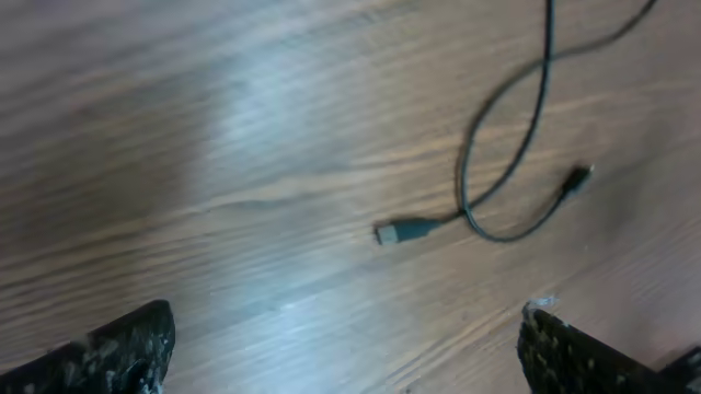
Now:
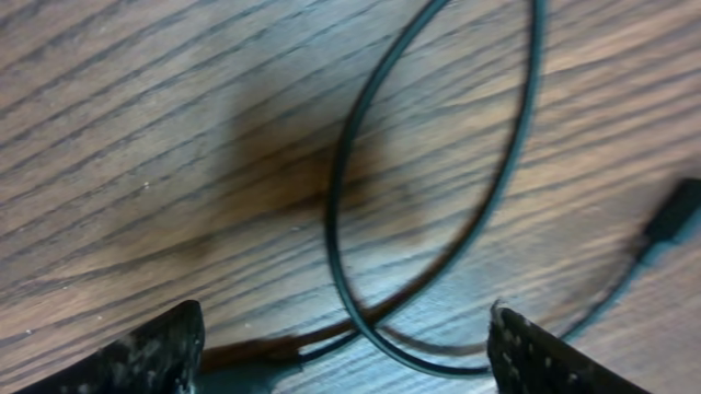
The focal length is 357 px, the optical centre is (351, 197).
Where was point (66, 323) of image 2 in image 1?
[344, 188]
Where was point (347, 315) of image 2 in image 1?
[456, 205]
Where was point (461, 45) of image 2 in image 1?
[518, 94]
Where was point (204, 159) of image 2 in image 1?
[422, 120]
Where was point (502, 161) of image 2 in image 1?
[522, 145]
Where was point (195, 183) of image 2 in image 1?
[416, 130]
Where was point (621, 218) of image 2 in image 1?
[557, 179]
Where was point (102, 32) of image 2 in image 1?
[402, 57]
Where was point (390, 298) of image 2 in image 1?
[473, 199]
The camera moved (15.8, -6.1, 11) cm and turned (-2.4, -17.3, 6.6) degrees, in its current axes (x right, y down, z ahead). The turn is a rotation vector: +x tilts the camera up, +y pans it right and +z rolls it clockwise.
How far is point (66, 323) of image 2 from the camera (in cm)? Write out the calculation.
Same point in image 1: (344, 188)
Lens distortion: small
Without the rotation = (344, 188) rotated by (2.4, 17.3, -6.6) degrees = (452, 167)
Parallax in x = 452 - 66 = 386 px
Pixels from centre = 452 - 351 = 101 px
Depth = (focal length · move right - pixels from centre · move ahead) / parallax = (357 · 15.8 - 101 · 11) / 386 = (5640.6 - 1111) / 386 = 4529.6 / 386 = 11.7 cm
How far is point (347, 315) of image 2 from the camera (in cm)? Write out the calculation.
Same point in image 1: (456, 205)
Lens distortion: small
Without the rotation = (456, 205) rotated by (2.4, 17.3, -6.6) degrees = (588, 169)
Parallax in x = 588 - 347 = 241 px
Pixels from centre = 588 - 351 = 237 px
Depth = (focal length · move right - pixels from centre · move ahead) / parallax = (357 · 15.8 - 237 · 11) / 241 = (5640.6 - 2607) / 241 = 3033.6 / 241 = 12.6 cm
